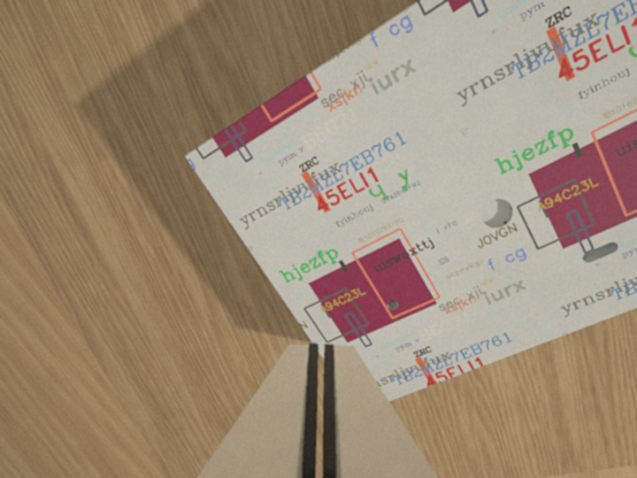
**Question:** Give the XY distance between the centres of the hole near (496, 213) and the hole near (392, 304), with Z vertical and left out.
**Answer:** about 5 cm

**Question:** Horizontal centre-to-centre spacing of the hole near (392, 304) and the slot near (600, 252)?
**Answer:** about 8 cm

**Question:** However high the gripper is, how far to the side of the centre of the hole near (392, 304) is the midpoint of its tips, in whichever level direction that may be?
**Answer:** about 4 cm

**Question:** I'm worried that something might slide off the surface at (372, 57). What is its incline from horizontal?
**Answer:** about 0°

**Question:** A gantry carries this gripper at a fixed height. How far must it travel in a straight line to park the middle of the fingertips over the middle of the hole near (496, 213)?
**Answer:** about 5 cm

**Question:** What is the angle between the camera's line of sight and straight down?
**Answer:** about 23°

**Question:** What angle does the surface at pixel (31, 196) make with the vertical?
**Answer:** about 90°

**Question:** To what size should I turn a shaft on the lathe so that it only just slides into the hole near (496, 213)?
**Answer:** about 1 cm

